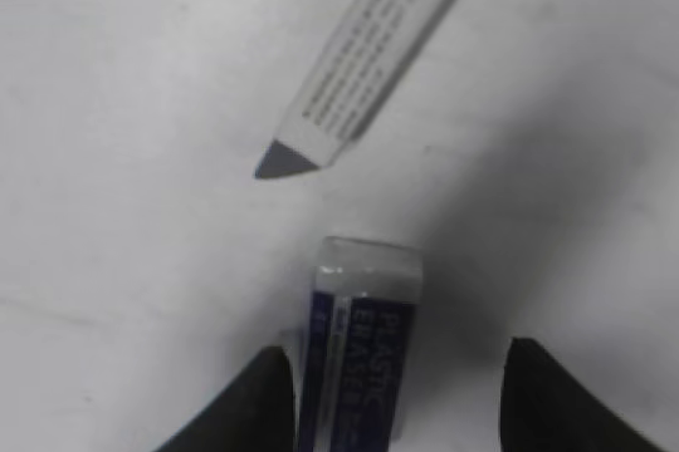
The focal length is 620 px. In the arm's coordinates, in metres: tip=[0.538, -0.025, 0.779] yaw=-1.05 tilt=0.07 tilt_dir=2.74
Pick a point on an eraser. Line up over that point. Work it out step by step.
Eraser: at (357, 369)
Spot straight below the gripper: (399, 387)
Offset right in the image ≈ -0.008 m
Offset up in the image ≈ 0.004 m
Image right, in the arm's axes = (cos(yaw), sin(yaw)) = (cos(-1.05), sin(-1.05)) = (0.498, -0.867)
Image up, in the arm's axes = (-sin(yaw), cos(yaw)) = (0.867, 0.498)
Move = offset right × image right + offset up × image up = -0.008 × (0.498, -0.867) + 0.004 × (0.867, 0.498) = (-0.001, 0.009) m
New position = tip + move = (0.538, -0.025) + (-0.001, 0.009) = (0.537, -0.016) m
Length of the move = √((-0.001)² + 0.009²) = 0.009 m
Lined up before moving (within 0.02 m)? 0.009 < 0.02, so yes
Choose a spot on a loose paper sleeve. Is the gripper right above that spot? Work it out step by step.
Loose paper sleeve: at (366, 67)
Spot straight below the gripper: (399, 387)
Offset right in the image ≈ -0.005 m
Offset up in the image ≈ 0.062 m
Image right, in the arm's axes = (cos(yaw), sin(yaw)) = (cos(-1.05), sin(-1.05)) = (0.498, -0.867)
Image up, in the arm's axes = (-sin(yaw), cos(yaw)) = (0.867, 0.498)
Move = offset right × image right + offset up × image up = -0.005 × (0.498, -0.867) + 0.062 × (0.867, 0.498) = (0.051, 0.035) m
New position = tip + move = (0.538, -0.025) + (0.051, 0.035) = (0.589, 0.010) m
Length of the move = √(0.051² + 0.035²) = 0.062 m
Lined up (within 0.02 m)? 0.062 ≥ 0.02, so no
